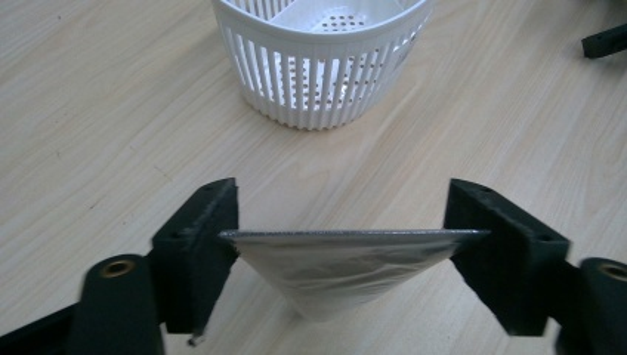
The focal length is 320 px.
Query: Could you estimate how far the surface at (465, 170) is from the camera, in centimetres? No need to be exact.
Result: 24
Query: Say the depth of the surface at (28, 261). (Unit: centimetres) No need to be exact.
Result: 20
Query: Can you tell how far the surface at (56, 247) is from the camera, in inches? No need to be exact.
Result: 8
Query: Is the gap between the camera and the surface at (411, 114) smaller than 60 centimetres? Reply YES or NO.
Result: YES.
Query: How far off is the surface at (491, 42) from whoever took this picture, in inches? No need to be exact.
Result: 12
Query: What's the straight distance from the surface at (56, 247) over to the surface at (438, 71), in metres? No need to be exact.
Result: 0.32
